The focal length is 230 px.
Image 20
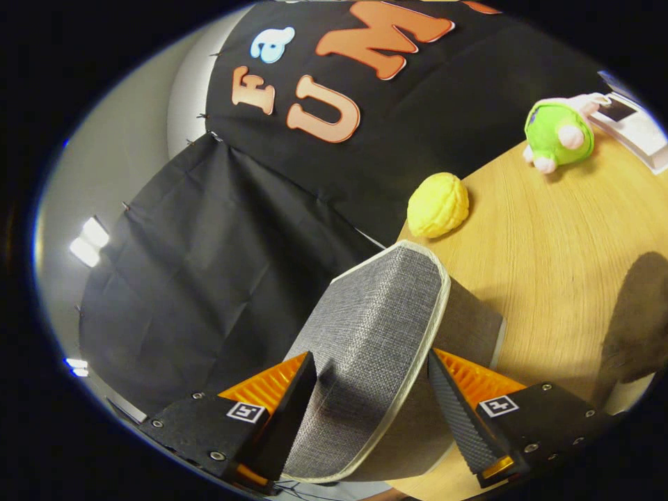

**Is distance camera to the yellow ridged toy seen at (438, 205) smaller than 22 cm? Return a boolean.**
false

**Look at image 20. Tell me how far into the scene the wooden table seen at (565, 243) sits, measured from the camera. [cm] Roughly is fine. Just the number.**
16

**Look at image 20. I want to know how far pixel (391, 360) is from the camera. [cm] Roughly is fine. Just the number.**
12

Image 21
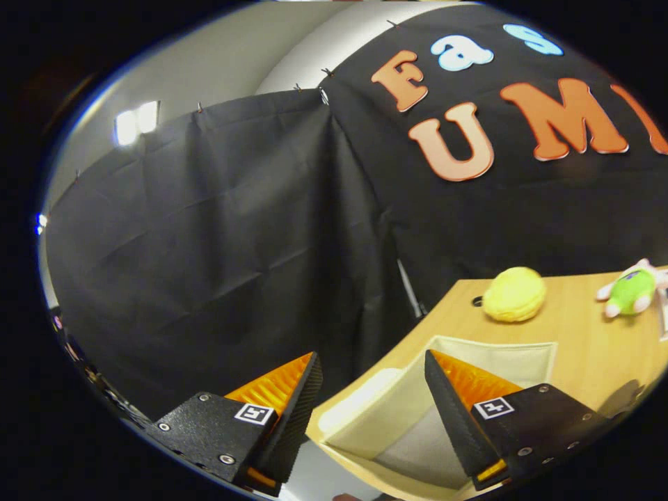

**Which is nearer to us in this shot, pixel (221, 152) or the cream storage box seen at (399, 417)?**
cream storage box seen at (399, 417)

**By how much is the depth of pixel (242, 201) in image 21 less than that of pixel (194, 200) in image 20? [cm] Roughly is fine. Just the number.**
16

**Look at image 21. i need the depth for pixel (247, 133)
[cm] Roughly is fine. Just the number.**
89

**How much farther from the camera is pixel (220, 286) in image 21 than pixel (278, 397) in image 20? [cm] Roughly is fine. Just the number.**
68

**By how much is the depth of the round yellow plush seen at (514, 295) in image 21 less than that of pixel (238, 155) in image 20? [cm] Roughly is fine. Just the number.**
76

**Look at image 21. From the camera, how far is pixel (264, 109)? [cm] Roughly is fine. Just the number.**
93

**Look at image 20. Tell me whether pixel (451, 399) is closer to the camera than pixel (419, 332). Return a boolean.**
true

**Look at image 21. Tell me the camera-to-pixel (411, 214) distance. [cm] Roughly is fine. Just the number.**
96

